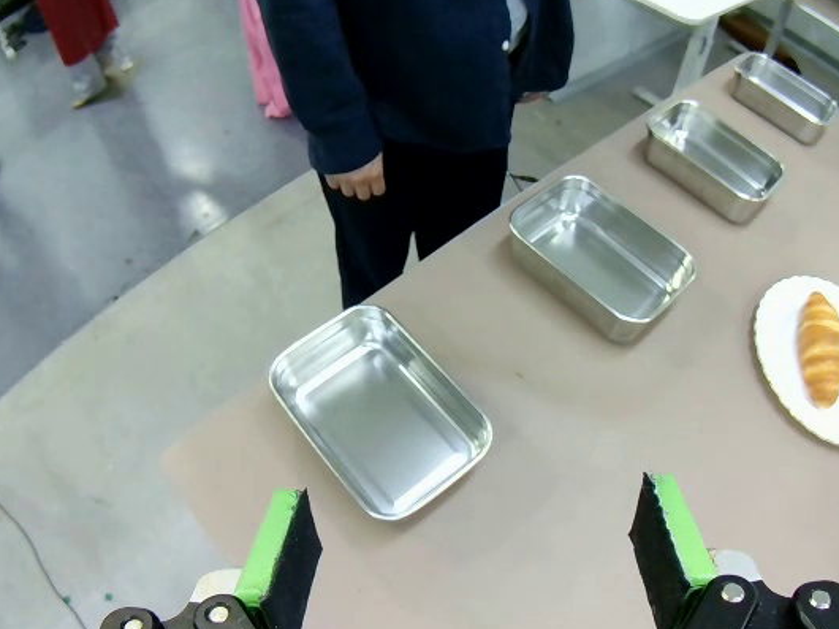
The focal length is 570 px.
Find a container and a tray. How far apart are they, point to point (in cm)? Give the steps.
Container: at (594, 254), depth ≈ 61.1 cm
Tray: at (394, 428), depth ≈ 52.2 cm
Offset across the image ≈ 28.0 cm
Depth offset = 61.1 - 52.2 = 8.9 cm
Total distance = sqrt(offset across the image^2 + depth offset^2) = sqrt(28.0^2 + 8.9^2) = 29.4 cm
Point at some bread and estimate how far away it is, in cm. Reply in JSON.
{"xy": [823, 344], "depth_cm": 51.9}
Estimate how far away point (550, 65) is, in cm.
76.7
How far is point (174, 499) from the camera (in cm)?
139.9
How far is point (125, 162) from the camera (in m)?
2.080
